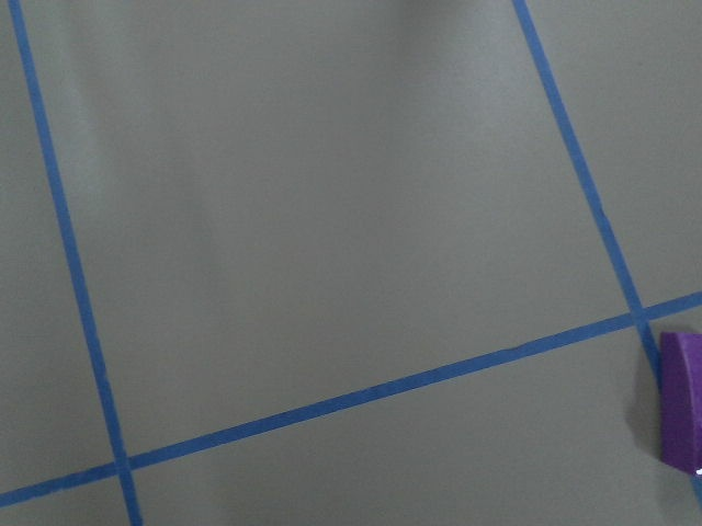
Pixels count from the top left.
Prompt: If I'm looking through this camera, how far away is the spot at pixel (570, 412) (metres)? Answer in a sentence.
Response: Measured from the camera, the spot at pixel (570, 412) is 0.375 m away.

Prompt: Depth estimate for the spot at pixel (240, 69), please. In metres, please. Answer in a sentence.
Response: Looking through the camera, the spot at pixel (240, 69) is about 0.415 m away.

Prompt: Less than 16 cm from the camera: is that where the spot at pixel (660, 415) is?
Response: no

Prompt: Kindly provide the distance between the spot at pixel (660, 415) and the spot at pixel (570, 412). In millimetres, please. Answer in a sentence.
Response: The Euclidean distance from the spot at pixel (660, 415) to the spot at pixel (570, 412) measures 65 mm.

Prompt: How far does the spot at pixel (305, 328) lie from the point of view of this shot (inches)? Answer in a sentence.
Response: Looking through the camera, the spot at pixel (305, 328) is about 15.3 in away.

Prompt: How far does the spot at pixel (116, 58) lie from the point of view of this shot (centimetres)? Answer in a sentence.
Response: The spot at pixel (116, 58) has a depth from the camera of 42.0 cm.

